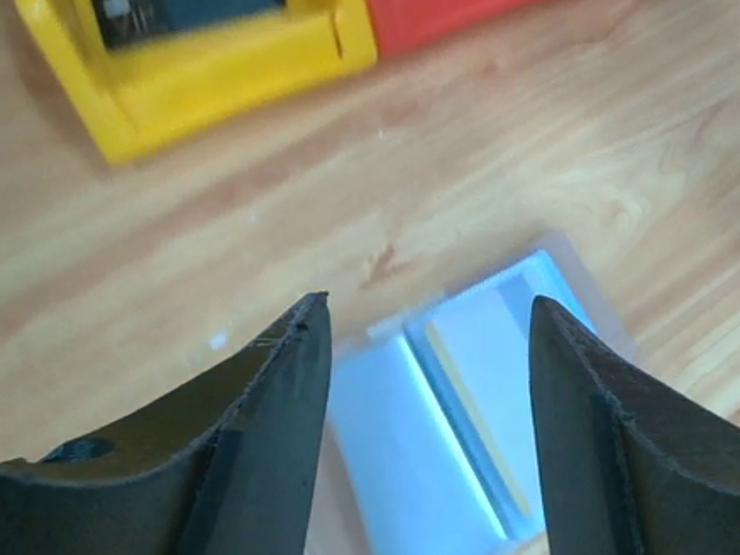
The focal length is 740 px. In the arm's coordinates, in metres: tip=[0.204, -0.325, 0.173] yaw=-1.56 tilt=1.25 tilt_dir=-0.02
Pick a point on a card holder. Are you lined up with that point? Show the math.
Card holder: at (451, 440)
Going straight down, the gripper lands at: (390, 402)
Gap right in the image ≈ 0.025 m
Gap up in the image ≈ -0.014 m
Image right, in the arm's axes = (cos(yaw), sin(yaw)) = (cos(-1.56), sin(-1.56)) = (0.011, -1.000)
Image up, in the arm's axes = (-sin(yaw), cos(yaw)) = (1.000, 0.011)
Move = gap right * image right + gap up * image up = 0.025 * (0.011, -1.000) + (-0.014) * (1.000, 0.011) = (-0.014, -0.025) m
Goal = tip + move = (0.204, -0.325) + (-0.014, -0.025) = (0.190, -0.350) m
Distance to move = sqrt((-0.014)^2 + (-0.025)^2) = 0.029 m
Lined up (within 0.02 m)? 0.029 >= 0.02, so no
